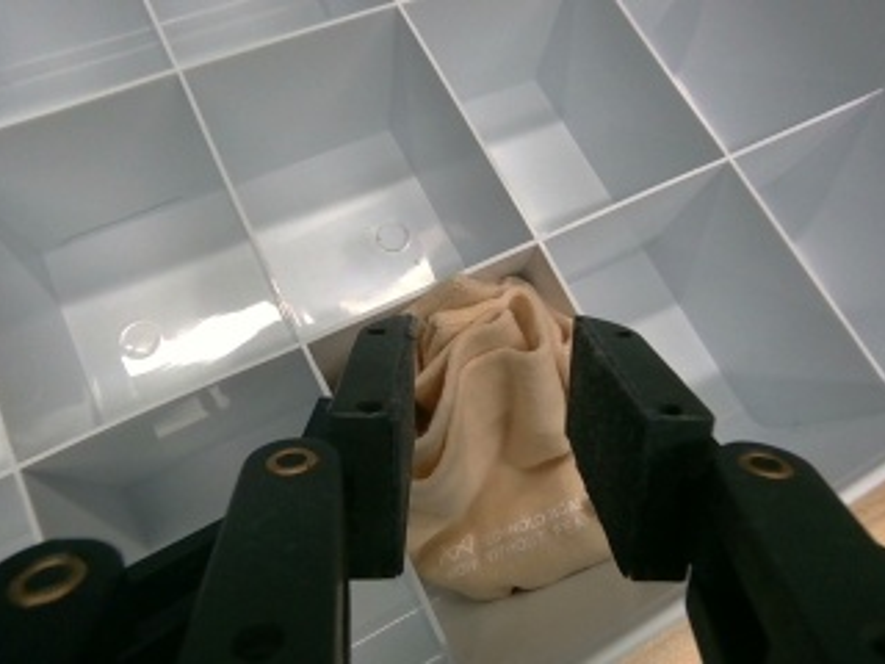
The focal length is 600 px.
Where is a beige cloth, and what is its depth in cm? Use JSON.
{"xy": [504, 527], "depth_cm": 14.9}
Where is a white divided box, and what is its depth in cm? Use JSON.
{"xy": [175, 183], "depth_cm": 18.8}
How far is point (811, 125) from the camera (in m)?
0.169
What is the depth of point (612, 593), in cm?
12.5
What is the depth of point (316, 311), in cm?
19.1
